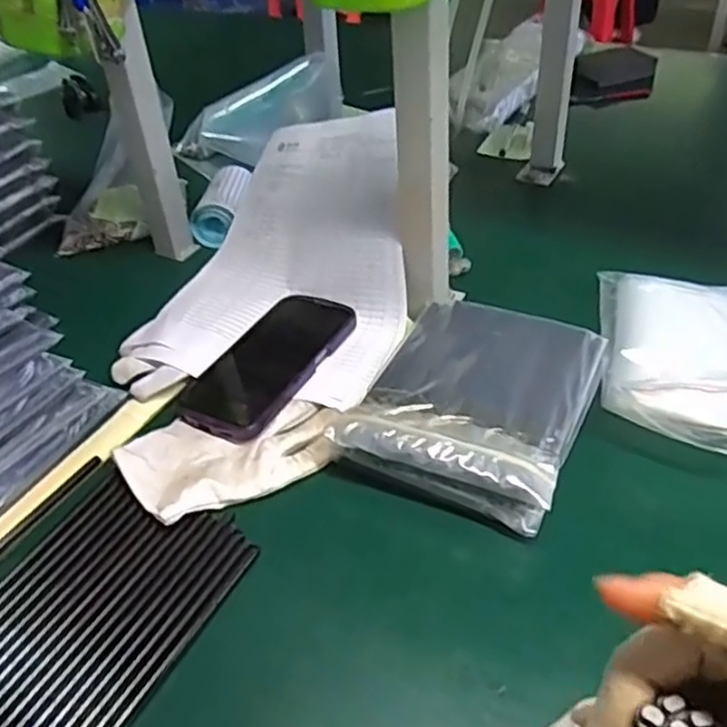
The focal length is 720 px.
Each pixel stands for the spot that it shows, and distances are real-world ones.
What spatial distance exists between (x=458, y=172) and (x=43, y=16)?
0.486 metres

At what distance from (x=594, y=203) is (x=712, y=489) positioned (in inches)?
16.90

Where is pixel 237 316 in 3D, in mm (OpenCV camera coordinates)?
(-115, -43, 661)

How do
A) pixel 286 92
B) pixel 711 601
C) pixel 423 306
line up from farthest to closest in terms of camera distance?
1. pixel 286 92
2. pixel 423 306
3. pixel 711 601

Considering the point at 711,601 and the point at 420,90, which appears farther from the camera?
the point at 420,90

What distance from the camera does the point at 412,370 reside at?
544 millimetres

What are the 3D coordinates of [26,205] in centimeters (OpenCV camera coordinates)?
(-38.8, -18.2, 83.2)

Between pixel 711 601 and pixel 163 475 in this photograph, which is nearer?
pixel 711 601

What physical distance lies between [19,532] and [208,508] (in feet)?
0.439

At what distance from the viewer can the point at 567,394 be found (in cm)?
51.3

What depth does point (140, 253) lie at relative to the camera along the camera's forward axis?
83.3cm

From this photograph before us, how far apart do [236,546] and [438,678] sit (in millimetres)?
156

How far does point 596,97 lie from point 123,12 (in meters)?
0.733

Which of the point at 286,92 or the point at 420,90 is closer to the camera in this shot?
the point at 420,90

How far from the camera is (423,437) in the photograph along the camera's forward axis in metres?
0.475

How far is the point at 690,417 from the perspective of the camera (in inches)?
21.22

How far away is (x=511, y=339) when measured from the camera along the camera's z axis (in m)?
0.557

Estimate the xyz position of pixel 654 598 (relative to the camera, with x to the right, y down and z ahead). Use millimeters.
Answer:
(81, 66, 201)

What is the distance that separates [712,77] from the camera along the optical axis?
3.577 feet

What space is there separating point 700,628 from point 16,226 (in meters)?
0.831

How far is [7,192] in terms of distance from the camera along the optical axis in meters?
0.803

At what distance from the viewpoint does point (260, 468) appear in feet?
1.707

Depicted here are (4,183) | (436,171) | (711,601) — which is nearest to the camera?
(711,601)
